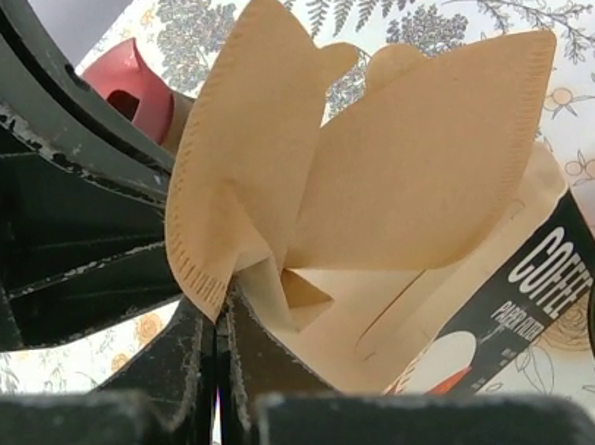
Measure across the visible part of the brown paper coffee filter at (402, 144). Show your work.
True span ≈ 5.6 cm
Edges: (325, 124), (521, 177)
Span in pixels = sqrt((521 - 325)^2 + (177 - 124)^2) = 203 px
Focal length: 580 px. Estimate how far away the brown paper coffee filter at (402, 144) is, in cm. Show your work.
Distance from the camera = focal length * true span / span in pixels = 580 * 5.6 / 203 = 16.0 cm
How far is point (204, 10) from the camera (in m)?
0.518
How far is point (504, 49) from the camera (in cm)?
14.3
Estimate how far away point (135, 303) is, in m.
0.169
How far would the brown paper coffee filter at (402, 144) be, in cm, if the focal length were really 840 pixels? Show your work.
Distance from the camera = focal length * true span / span in pixels = 840 * 5.6 / 203 = 23.2 cm
